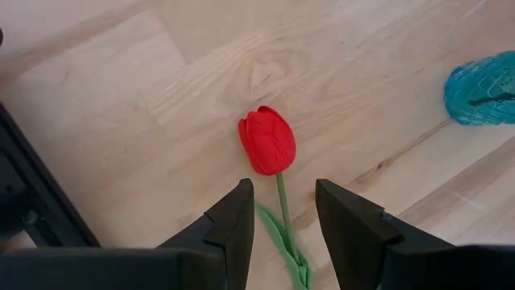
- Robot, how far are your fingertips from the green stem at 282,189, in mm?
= 95
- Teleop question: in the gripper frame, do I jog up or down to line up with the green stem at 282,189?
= down
